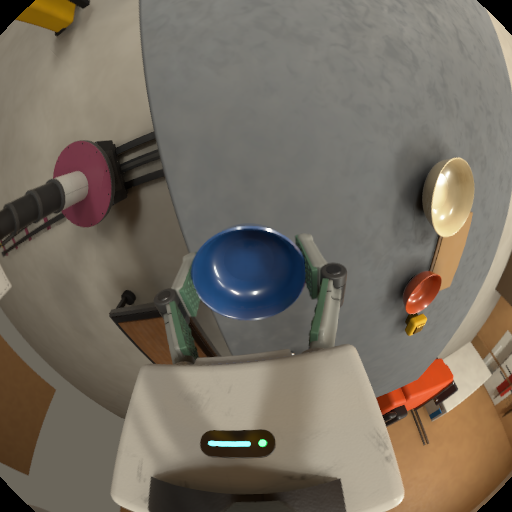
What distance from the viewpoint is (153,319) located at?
1.134 m

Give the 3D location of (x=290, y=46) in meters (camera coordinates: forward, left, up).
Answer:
(0.160, -0.044, 0.270)

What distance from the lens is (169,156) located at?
232mm

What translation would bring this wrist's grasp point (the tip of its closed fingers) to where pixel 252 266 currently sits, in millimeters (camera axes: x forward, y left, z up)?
(5, -3, -4)

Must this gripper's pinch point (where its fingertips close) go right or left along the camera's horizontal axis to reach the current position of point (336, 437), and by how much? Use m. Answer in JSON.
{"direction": "right", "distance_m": 0.025}

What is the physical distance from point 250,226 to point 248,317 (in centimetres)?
7.7

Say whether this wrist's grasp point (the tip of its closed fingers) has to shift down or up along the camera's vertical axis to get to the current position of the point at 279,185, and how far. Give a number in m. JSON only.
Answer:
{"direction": "up", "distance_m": 0.099}

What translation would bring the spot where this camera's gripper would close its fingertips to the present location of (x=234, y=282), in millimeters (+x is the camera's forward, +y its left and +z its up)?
(10, 12, -18)

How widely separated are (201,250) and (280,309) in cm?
7.6

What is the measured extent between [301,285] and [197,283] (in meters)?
0.074

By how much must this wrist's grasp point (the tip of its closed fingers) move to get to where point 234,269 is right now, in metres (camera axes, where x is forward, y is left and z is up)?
(0.005, 0.012, -0.006)

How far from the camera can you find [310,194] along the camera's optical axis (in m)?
0.268

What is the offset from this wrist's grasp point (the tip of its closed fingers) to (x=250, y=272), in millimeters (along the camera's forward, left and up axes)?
(7, -1, -9)

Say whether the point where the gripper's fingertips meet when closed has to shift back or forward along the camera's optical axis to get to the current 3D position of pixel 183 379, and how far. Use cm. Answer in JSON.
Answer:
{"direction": "back", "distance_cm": 10.5}

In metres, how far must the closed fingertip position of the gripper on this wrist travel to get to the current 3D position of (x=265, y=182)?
0.144

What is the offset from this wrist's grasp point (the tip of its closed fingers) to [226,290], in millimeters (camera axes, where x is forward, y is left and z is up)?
(8, 19, -24)

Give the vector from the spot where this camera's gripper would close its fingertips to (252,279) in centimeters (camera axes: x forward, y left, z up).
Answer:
(1.1, -0.3, -1.5)

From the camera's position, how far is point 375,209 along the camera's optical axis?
281 millimetres

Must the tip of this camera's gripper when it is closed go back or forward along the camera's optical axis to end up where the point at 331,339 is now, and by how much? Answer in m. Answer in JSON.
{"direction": "back", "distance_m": 0.078}

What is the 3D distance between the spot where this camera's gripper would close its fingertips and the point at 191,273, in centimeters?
4.6
